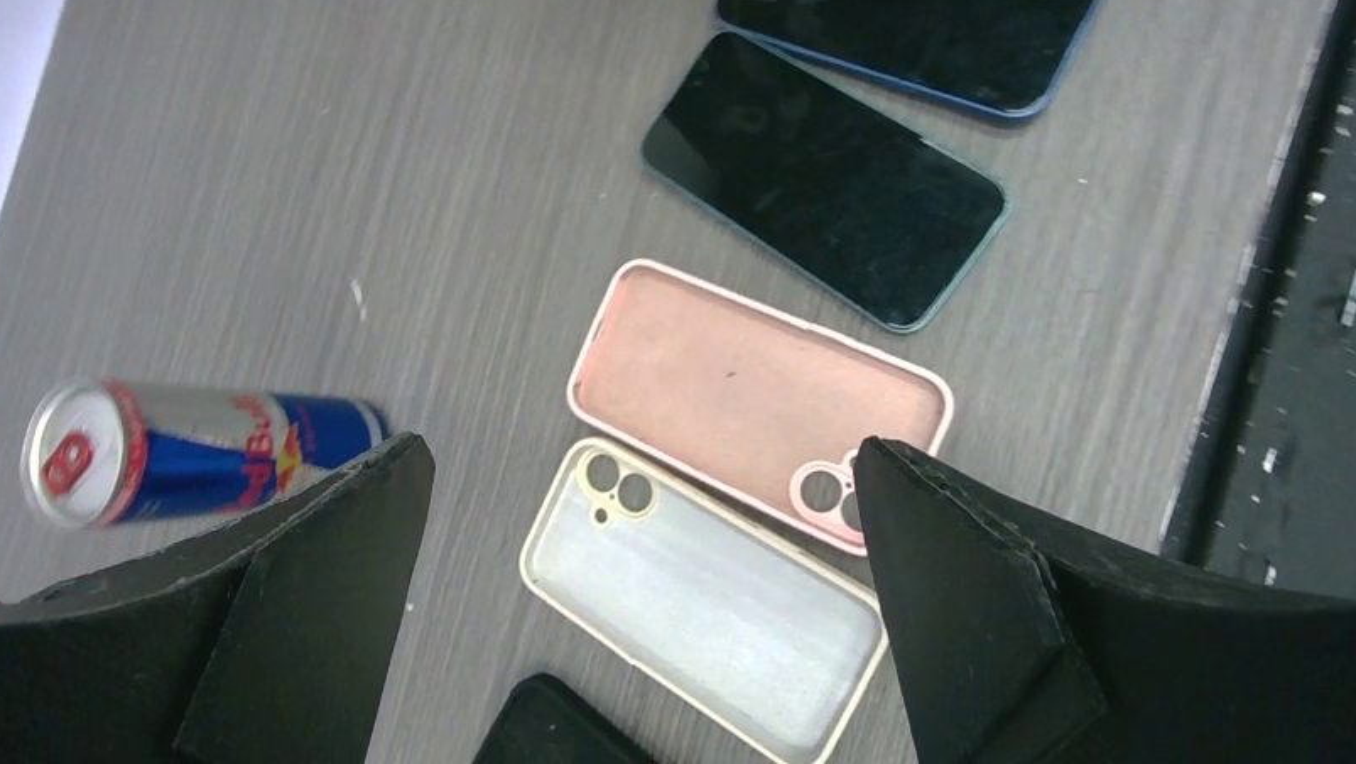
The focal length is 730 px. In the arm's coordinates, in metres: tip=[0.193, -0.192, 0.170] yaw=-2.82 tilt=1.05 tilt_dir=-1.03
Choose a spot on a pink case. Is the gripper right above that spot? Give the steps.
Pink case: at (735, 391)
Spot straight below the gripper: (799, 456)
Offset right in the image ≈ -0.026 m
Offset up in the image ≈ 0.028 m
Image right, in the arm's axes = (cos(yaw), sin(yaw)) = (cos(-2.82), sin(-2.82)) = (-0.949, -0.316)
Image up, in the arm's axes = (-sin(yaw), cos(yaw)) = (0.316, -0.949)
Move = offset right · image right + offset up · image up = -0.026 · (-0.949, -0.316) + 0.028 · (0.316, -0.949) = (0.034, -0.018) m
Goal = tip + move = (0.193, -0.192) + (0.034, -0.018) = (0.227, -0.210) m
Length of the move = √(0.034² + (-0.018)²) = 0.038 m
Lined up (within 0.02 m)? 0.038 ≥ 0.02, so no
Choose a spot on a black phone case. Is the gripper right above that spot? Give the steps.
Black phone case: at (551, 729)
Spot straight below the gripper: (799, 456)
Offset right in the image ≈ -0.111 m
Offset up in the image ≈ -0.118 m
Image right, in the arm's axes = (cos(yaw), sin(yaw)) = (cos(-2.82), sin(-2.82)) = (-0.949, -0.316)
Image up, in the arm's axes = (-sin(yaw), cos(yaw)) = (0.316, -0.949)
Move = offset right · image right + offset up · image up = -0.111 · (-0.949, -0.316) + (-0.118) · (0.316, -0.949) = (0.068, 0.147) m
Goal = tip + move = (0.193, -0.192) + (0.068, 0.147) = (0.261, -0.045) m
Length of the move = √(0.068² + 0.147²) = 0.162 m
Lined up (within 0.02 m)? 0.162 ≥ 0.02, so no
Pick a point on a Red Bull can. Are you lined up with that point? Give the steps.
Red Bull can: at (139, 450)
Spot straight below the gripper: (799, 456)
Offset right in the image ≈ -0.201 m
Offset up in the image ≈ 0.002 m
Image right, in the arm's axes = (cos(yaw), sin(yaw)) = (cos(-2.82), sin(-2.82)) = (-0.949, -0.316)
Image up, in the arm's axes = (-sin(yaw), cos(yaw)) = (0.316, -0.949)
Move = offset right · image right + offset up · image up = -0.201 · (-0.949, -0.316) + 0.002 · (0.316, -0.949) = (0.191, 0.062) m
Goal = tip + move = (0.193, -0.192) + (0.191, 0.062) = (0.384, -0.130) m
Length of the move = √(0.191² + 0.062²) = 0.201 m
Lined up (within 0.02 m)? 0.201 ≥ 0.02, so no
